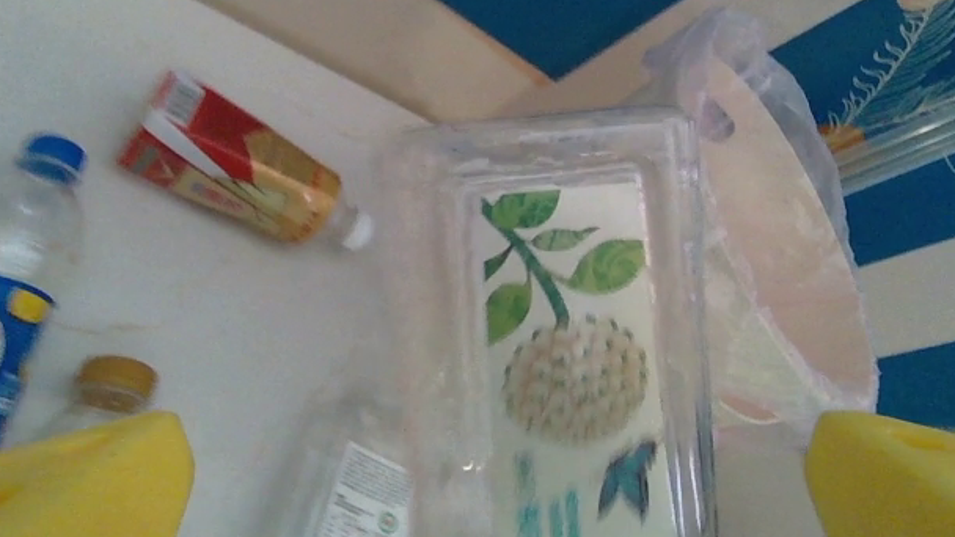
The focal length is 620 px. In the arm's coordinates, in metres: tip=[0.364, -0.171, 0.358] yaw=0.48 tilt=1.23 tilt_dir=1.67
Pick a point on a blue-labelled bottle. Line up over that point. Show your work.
Blue-labelled bottle: at (33, 208)
Where the gripper would land: below the picture
Gap right in the picture ≈ -0.051 m
Gap up in the picture ≈ 0.174 m
Picture right, in the arm's axes = (cos(yaw), sin(yaw)) = (cos(0.48), sin(0.48)) = (0.887, 0.462)
Picture up, in the arm's axes = (-sin(yaw), cos(yaw)) = (-0.462, 0.887)
Move = gap right · picture right + gap up · picture up = -0.051 · (0.887, 0.462) + 0.174 · (-0.462, 0.887) = (-0.126, 0.131) m
Goal = tip + move = (0.364, -0.171) + (-0.126, 0.131) = (0.238, -0.040) m
Distance to move = √((-0.126)² + 0.131²) = 0.182 m
Lined up to begin with (within 0.02 m)? 0.182 ≥ 0.02, so no
